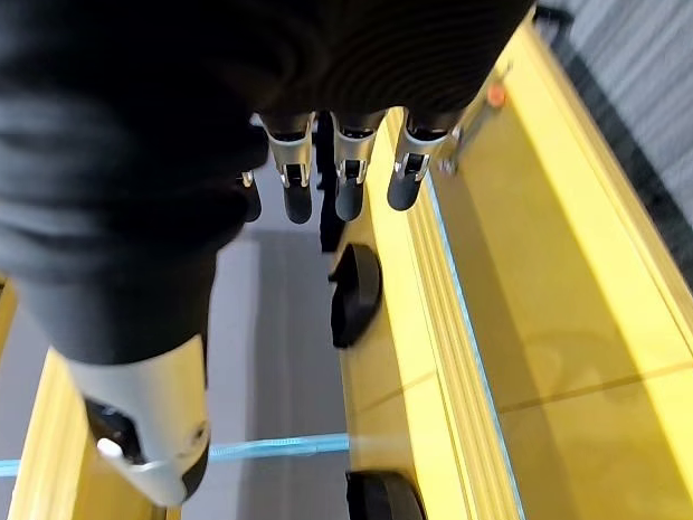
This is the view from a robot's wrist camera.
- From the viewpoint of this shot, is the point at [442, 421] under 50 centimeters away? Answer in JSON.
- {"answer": true}
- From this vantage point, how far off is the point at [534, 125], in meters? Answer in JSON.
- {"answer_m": 0.625}
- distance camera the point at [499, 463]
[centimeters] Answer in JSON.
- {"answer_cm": 29.6}
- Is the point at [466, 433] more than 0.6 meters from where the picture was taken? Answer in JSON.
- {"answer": false}
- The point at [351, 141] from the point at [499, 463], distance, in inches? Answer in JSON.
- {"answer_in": 11.6}
